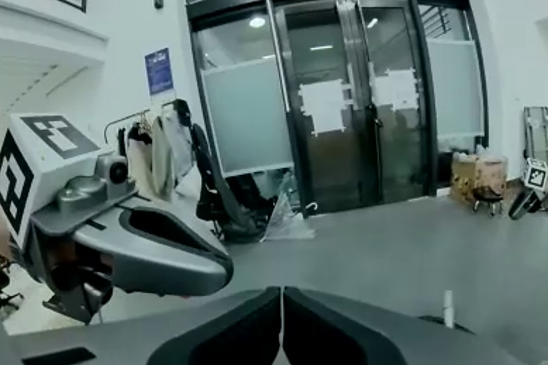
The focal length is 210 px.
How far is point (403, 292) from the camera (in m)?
1.17
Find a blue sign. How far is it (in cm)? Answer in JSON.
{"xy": [157, 72], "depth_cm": 190.8}
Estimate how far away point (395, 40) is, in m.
1.97
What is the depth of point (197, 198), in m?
1.85
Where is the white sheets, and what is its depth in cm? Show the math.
Location: (319, 102)
Endpoints: (321, 81), (329, 130)
Size in pixels = sqrt((329 - 321)**2 + (130 - 81)**2) = 50 px
True size ~ 54.8 cm
Depth = focal length * true size / size in pixels = 210 * 54.8 / 50 = 230.2 cm
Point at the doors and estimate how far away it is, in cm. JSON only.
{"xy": [326, 140], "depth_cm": 233.4}
